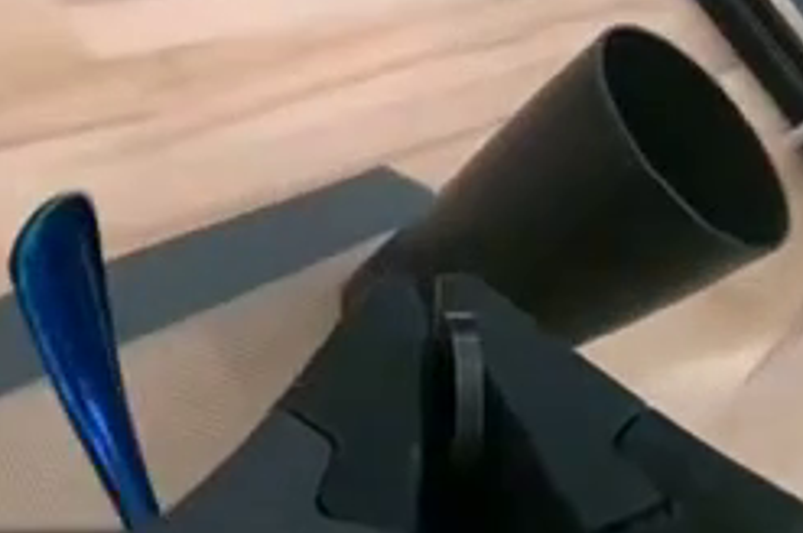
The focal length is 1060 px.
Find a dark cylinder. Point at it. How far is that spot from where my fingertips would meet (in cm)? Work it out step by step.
Where the fingertips would meet: at (434, 334), depth ≈ 11.0 cm
Dark cylinder: at (612, 203), depth ≈ 27.4 cm
Ahead = object depth - fingertip depth = 27.4 - 11.0 = 16.4 cm
Right of the fingertips ≈ 6.2 cm
Down from the fingertips ≈ -0.5 cm
Total distance = √(ahead² + right² + down²) = √(16.4² + 6.2² + (-0.5)²) = 17.5 cm
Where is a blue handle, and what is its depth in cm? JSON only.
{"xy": [56, 251], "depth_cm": 15.9}
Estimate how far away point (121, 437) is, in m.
0.171
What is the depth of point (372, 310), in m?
0.096
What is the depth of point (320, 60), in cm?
43.5
